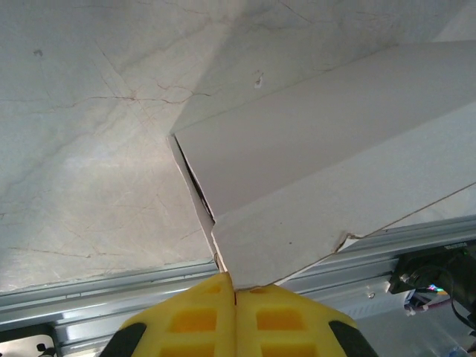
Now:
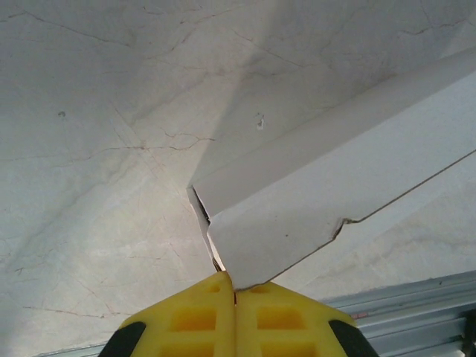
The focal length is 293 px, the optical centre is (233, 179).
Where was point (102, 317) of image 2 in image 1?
[88, 256]
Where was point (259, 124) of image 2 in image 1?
[257, 82]
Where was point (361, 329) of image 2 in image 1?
[316, 267]
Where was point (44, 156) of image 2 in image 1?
[19, 100]
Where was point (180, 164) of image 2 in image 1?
[172, 118]
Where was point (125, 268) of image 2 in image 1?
[111, 215]
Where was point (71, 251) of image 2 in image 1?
[56, 198]
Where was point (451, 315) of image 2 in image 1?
[388, 257]
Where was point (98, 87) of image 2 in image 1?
[82, 23]
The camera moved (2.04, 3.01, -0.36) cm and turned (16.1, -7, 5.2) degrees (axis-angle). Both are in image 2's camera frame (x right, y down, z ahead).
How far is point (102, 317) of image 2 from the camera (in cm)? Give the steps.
Same point in image 1: (88, 256)
Lens distortion: small
With the camera's turn undone = (88, 256) rotated by (-16.1, 7, -5.2) degrees = (127, 360)
Parallax in y = 360 − 317 = 43 px
Pixels from centre = 360 − 179 = 181 px
Depth = (focal length × move down − pixels from centre × move ahead) / parallax = (293 × 3.01 − 181 × (-0.36)) / 43 = (881.93 − (-65.16)) / 43 = 947.09 / 43 = 22.0 cm
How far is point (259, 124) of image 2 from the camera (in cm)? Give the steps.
Same point in image 1: (257, 82)
Lens distortion: small
With the camera's turn undone = (257, 82) rotated by (-16.1, 7, -5.2) degrees = (287, 164)
Parallax in y = 164 − 124 = 40 px
Pixels from centre = 164 − 179 = -15 px
Depth = (focal length × move down − pixels from centre × move ahead) / parallax = (293 × 3.01 − (-15) × (-0.36)) / 40 = (881.93 − 5.4) / 40 = 876.53 / 40 = 21.9 cm
